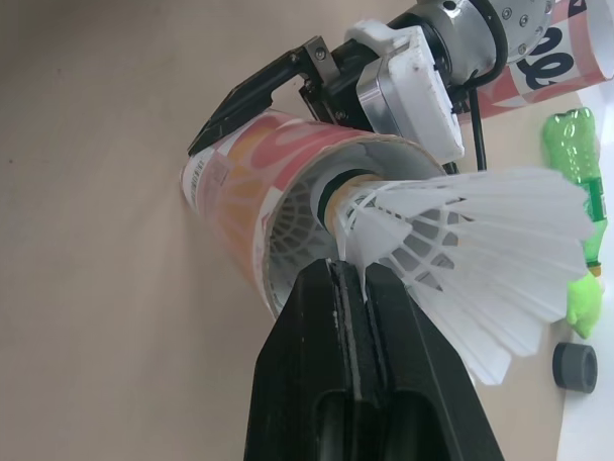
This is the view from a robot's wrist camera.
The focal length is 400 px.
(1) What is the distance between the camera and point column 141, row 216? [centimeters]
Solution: about 21.0 centimeters
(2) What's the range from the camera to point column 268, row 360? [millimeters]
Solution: about 63 millimeters
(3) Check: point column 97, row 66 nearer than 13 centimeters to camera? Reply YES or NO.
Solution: NO
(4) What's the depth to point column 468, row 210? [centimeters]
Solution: about 11.6 centimeters
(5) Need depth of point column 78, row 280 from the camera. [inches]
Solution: about 7.5 inches
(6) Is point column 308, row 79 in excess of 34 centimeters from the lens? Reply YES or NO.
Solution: NO
